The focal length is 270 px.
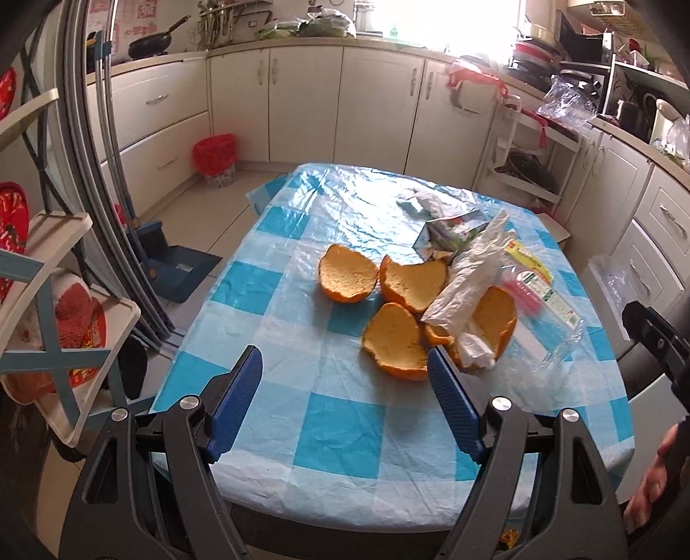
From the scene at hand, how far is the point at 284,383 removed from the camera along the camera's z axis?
17.9 centimetres

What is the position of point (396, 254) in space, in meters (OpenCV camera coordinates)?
(0.061, -0.029, 0.301)

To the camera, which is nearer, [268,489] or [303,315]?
[268,489]

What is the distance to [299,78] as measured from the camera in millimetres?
983

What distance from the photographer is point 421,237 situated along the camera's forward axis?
0.268 meters

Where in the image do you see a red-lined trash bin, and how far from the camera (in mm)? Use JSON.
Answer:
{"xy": [214, 157], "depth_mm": 1117}

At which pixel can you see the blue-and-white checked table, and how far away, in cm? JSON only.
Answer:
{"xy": [345, 426], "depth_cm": 16.1}

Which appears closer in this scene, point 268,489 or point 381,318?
point 268,489

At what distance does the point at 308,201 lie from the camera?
36.1cm

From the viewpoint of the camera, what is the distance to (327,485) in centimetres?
12.9

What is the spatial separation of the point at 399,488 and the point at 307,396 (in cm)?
9.2

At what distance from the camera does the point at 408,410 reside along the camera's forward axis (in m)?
0.172

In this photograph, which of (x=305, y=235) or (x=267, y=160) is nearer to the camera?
(x=305, y=235)

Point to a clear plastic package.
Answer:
(547, 309)

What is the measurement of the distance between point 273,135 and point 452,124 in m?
0.898

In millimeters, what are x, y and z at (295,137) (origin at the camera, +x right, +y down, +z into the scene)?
(-244, -737, 1215)

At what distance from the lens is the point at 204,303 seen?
220mm

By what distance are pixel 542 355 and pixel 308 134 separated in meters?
1.337

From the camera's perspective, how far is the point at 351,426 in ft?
0.530

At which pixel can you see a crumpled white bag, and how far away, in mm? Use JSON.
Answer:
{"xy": [470, 280], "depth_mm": 208}

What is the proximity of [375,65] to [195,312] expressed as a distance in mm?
1218

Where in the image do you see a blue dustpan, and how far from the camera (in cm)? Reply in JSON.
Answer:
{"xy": [179, 272], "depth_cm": 73.7}
